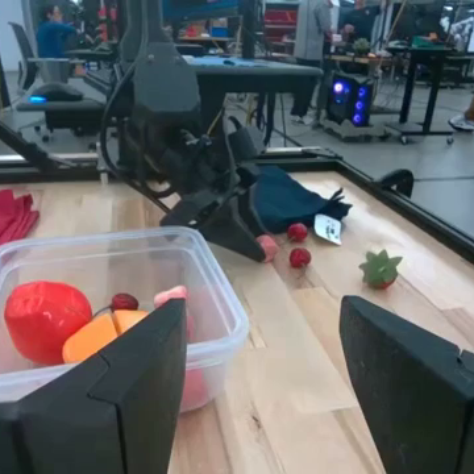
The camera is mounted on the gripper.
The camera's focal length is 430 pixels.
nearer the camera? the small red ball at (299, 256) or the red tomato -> the red tomato
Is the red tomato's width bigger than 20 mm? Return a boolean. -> true
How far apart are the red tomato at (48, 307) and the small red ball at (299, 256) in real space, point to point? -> 264 mm
